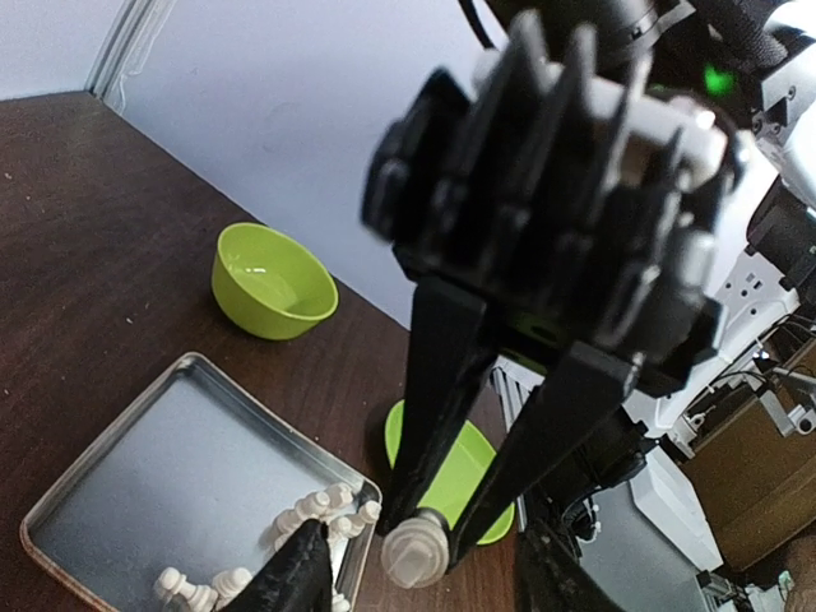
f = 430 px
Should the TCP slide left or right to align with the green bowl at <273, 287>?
left
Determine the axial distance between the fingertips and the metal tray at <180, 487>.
81 millimetres
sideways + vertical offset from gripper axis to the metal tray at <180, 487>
left: 135 millimetres / down: 82 millimetres
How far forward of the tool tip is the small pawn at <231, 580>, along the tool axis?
35 millimetres
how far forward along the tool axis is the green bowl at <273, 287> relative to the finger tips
290 millimetres
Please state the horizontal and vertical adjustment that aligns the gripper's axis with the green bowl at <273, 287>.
left: 137 millimetres / down: 42 millimetres
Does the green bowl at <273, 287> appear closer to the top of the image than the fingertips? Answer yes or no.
yes
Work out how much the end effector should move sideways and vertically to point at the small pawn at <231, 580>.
left: 90 millimetres / down: 93 millimetres
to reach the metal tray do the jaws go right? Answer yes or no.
no
